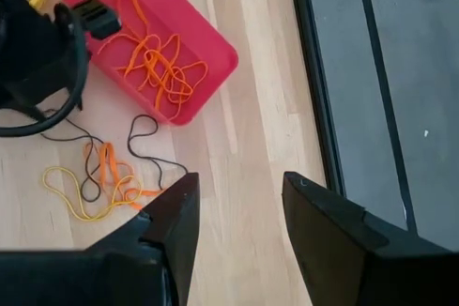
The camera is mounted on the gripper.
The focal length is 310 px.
which way from the gripper is the red basket at (175, 18) in the image, left or right?
Answer:
left
Does a forward move of 50 centimetres leave the gripper's fingertips short of the red basket at (175, 18)? Reply YES or NO.
Answer:
NO.
